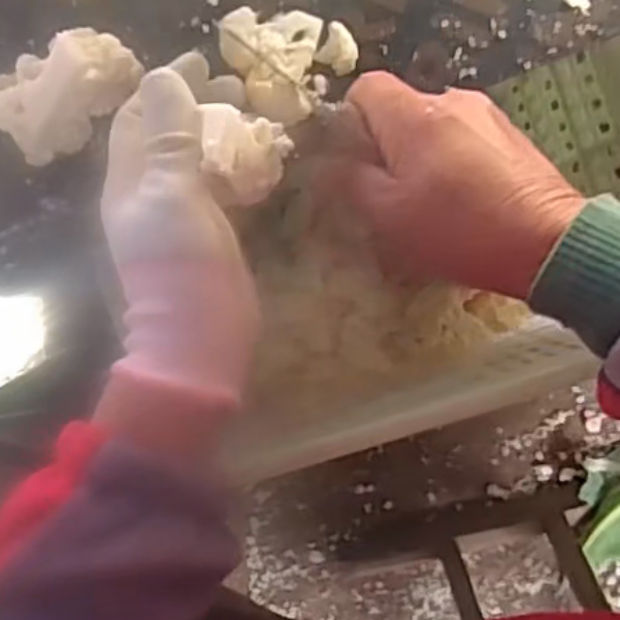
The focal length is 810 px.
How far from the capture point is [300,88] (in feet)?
1.294

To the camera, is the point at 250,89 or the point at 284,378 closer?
the point at 250,89

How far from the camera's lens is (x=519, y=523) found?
0.806 m

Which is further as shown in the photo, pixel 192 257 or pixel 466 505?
pixel 466 505

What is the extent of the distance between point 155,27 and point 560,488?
0.581 m

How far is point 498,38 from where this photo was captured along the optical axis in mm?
439

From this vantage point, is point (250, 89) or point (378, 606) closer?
point (250, 89)

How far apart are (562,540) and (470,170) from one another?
21.90 inches

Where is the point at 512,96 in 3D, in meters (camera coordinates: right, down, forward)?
(0.102, -0.109, 0.440)

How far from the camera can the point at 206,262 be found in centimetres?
32.2

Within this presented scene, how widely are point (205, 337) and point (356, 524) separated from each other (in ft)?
1.757

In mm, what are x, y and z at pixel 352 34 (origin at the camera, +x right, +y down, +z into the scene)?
(20, -142, 433)

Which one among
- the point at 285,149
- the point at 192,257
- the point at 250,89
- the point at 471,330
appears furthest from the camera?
the point at 471,330

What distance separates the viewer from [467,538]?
80.5 cm

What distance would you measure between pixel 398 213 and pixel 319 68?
121 mm

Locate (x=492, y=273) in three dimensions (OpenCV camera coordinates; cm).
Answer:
(7.0, -1.4, 32.9)

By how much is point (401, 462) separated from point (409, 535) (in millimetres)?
74

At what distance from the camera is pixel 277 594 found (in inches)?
31.82

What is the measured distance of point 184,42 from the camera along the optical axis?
1.422 feet

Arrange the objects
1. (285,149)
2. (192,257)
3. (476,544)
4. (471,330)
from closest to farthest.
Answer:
(192,257) → (285,149) → (471,330) → (476,544)

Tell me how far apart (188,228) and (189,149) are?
3.7 centimetres

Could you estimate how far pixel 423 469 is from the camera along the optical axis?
81.2 cm

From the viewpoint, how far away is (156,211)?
31.6 cm
